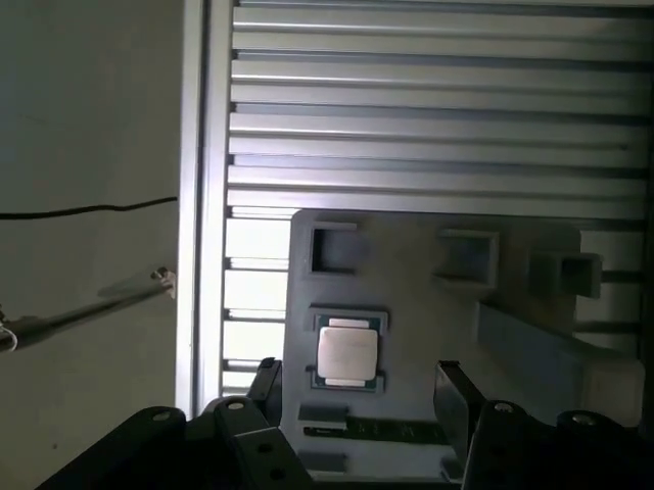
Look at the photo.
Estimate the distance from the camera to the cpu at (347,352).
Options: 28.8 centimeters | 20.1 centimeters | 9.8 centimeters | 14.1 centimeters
28.8 centimeters
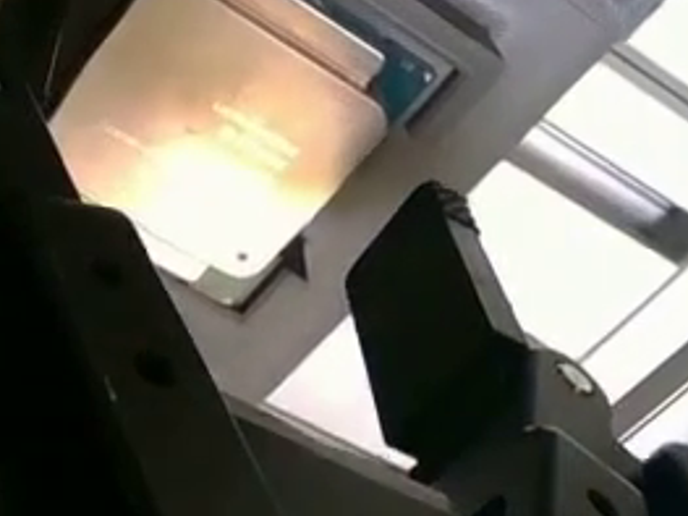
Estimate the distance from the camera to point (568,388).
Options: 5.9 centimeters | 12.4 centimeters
12.4 centimeters
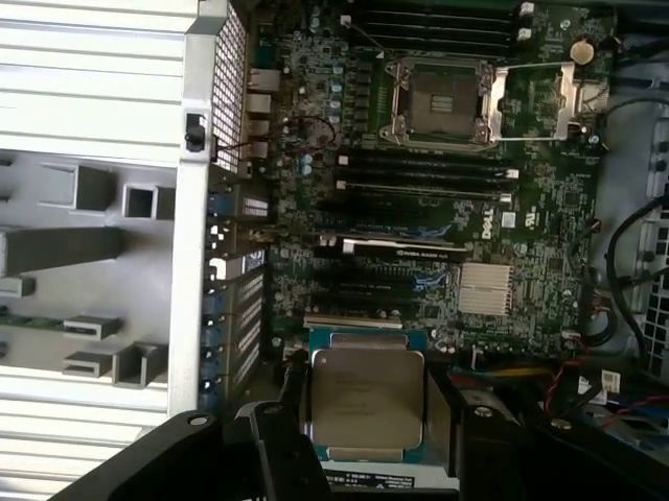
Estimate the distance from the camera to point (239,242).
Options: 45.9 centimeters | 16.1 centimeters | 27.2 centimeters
27.2 centimeters
